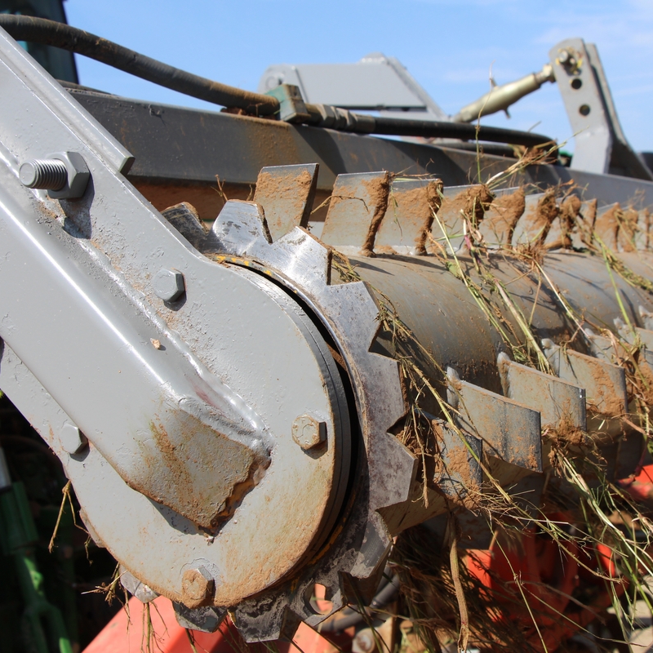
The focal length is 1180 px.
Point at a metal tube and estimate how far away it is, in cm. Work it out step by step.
Position in the image: (504, 96)
Endpoints: (455, 121), (553, 72)
Apparent size = sqrt((553 - 455)^2 + (121 - 72)^2) = 110 px
Real size: about 21.6 cm
Distance = focal length * real size / apparent size = 1180 * 21.6 / 110 = 231.7 cm
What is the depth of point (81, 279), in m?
0.849
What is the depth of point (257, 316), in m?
0.810
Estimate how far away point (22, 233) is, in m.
0.868
